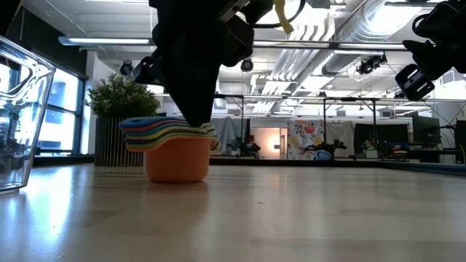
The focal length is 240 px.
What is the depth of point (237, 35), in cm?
26.1
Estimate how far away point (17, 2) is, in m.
0.369
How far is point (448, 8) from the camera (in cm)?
34.5
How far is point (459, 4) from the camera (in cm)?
33.9
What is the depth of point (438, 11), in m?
0.356
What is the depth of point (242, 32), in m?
0.268
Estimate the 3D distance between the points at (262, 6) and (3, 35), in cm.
42.8
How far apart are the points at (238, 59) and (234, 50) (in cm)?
1.5
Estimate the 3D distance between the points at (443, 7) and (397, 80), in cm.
11.4
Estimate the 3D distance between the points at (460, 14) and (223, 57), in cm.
32.0
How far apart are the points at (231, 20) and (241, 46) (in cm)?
3.2
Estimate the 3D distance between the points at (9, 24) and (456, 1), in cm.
67.3
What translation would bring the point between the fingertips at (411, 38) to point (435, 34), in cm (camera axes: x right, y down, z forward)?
1.8, 0.1, -1.5
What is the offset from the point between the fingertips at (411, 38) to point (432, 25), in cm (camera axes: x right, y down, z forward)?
2.1, -1.3, -0.8
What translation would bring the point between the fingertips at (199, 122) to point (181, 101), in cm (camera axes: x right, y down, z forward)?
-1.8, -2.1, 0.1
